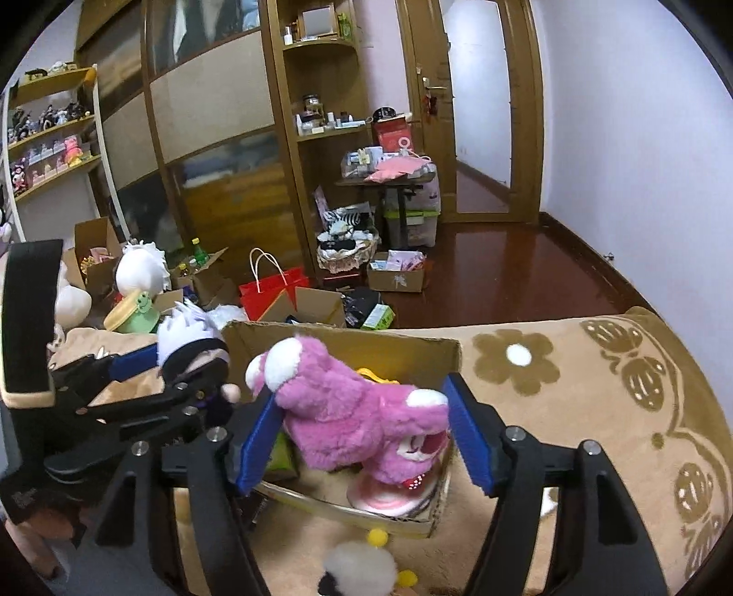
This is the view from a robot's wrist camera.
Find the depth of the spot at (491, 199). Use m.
1.75

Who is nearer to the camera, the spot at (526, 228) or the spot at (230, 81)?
spot at (230, 81)

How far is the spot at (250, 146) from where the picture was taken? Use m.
1.11

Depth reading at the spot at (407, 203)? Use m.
1.35

